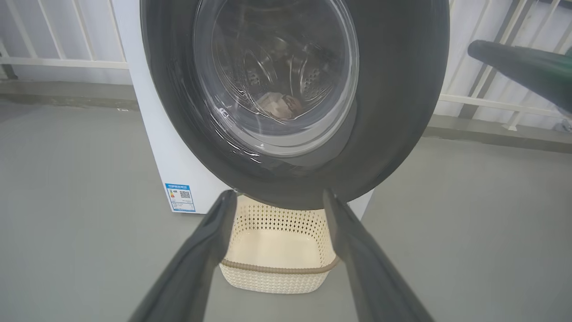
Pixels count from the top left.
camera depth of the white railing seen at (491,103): 128.8 cm
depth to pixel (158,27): 33.5 cm
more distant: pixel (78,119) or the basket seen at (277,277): Pixel (78,119)
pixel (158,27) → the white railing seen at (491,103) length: 176.2 cm
